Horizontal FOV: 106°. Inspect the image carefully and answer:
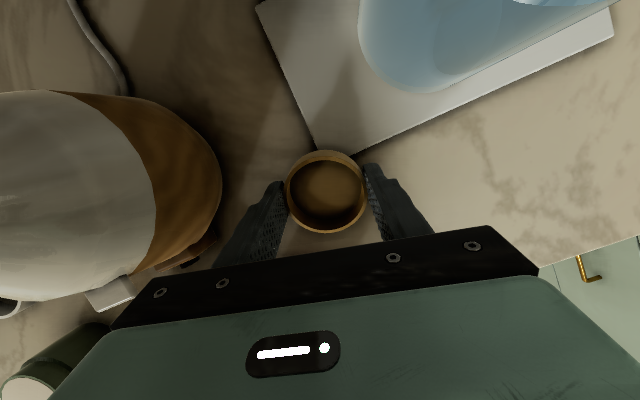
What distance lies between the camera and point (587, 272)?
0.625m

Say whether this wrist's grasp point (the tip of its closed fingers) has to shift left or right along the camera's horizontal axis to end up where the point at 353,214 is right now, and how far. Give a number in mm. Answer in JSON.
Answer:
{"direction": "right", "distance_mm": 22}

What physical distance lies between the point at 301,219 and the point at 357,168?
57 millimetres

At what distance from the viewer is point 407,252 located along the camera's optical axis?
68 millimetres

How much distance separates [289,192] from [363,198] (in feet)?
0.182

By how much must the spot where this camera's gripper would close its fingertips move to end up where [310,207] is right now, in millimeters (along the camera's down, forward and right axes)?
(16, 8, -11)

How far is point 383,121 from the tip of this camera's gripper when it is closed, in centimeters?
6.9

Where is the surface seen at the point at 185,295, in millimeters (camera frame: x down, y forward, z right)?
(28, 72, -40)

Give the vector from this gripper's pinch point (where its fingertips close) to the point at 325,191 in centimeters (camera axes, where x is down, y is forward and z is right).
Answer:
(0.4, 0.1, 0.0)

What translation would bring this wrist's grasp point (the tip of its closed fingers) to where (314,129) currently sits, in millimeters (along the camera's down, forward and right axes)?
(-47, 10, -8)

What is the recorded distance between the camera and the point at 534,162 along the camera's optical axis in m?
0.196

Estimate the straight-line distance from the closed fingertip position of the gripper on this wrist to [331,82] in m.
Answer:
0.081

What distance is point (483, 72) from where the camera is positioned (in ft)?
0.584

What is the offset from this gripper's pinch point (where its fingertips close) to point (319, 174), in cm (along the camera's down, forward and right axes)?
(-0.9, -0.5, -0.4)

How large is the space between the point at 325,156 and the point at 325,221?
2.31 inches

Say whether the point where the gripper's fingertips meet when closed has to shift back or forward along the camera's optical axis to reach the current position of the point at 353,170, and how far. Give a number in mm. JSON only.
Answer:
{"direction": "back", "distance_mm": 23}

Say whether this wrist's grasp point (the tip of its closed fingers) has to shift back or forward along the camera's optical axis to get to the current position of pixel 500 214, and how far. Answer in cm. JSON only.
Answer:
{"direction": "forward", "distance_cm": 2.1}

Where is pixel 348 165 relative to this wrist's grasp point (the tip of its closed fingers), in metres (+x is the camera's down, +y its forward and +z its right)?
(-0.013, -0.024, 0.015)

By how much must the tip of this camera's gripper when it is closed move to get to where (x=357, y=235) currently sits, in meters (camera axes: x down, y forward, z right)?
(0.042, 0.034, 0.030)

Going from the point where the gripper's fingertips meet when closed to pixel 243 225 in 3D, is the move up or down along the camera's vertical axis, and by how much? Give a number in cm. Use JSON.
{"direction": "down", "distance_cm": 2.3}
